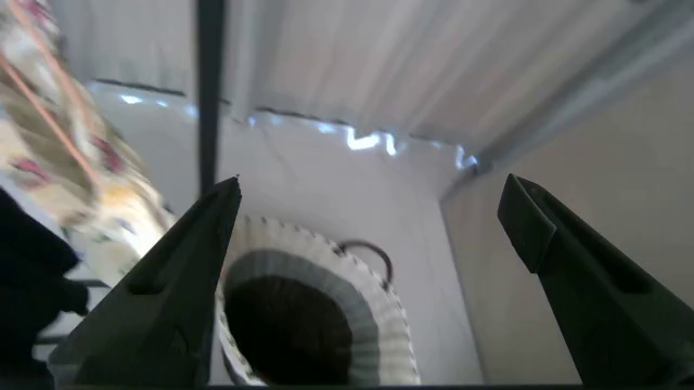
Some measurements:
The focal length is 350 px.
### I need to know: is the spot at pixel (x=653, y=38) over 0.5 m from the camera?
Yep

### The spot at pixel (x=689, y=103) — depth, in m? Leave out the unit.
0.81

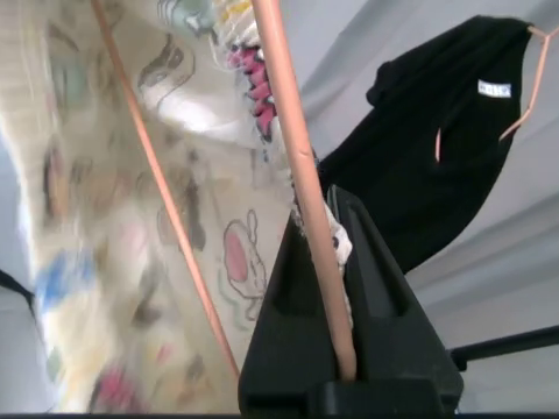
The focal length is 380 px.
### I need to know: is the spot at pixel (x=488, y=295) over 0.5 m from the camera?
Yep

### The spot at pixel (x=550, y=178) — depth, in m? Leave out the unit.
1.02

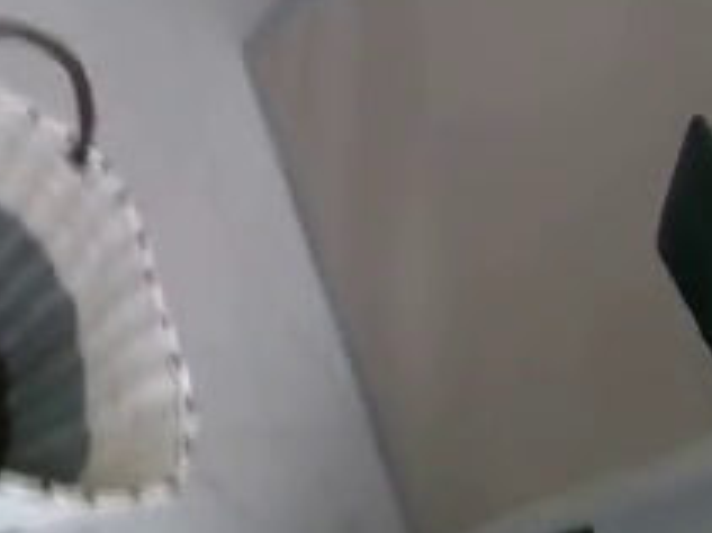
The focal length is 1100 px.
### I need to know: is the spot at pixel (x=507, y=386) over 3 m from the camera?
Nope

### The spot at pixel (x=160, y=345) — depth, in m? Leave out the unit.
0.83

